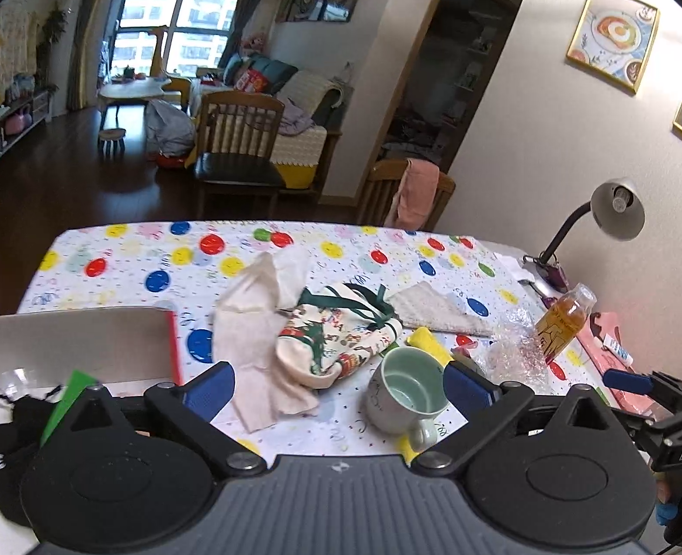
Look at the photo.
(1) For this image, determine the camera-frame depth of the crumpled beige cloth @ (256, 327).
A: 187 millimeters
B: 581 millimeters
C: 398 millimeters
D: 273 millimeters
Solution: C
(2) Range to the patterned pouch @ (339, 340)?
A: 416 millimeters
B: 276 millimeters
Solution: A
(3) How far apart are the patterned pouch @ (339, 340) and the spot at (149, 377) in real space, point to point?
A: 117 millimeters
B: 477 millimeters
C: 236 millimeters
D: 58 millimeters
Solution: C
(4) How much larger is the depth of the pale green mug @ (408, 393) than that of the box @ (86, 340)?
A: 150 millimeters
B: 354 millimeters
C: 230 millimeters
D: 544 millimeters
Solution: A
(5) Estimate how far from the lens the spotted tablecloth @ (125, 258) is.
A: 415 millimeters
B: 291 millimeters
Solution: A
